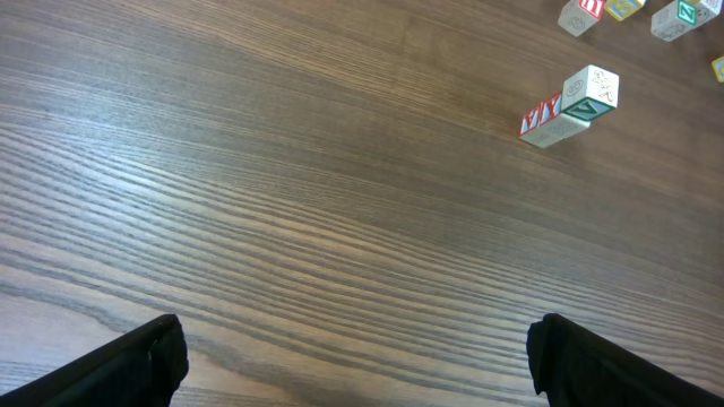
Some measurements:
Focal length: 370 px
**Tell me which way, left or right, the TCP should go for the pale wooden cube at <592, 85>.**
right

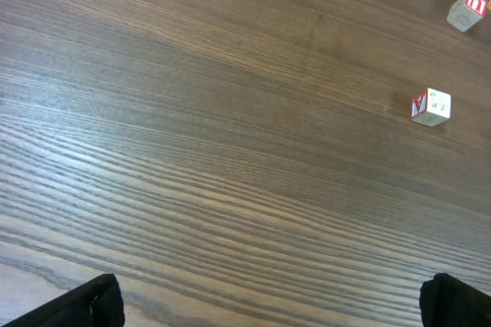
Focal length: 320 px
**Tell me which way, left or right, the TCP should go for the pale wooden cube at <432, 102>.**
right

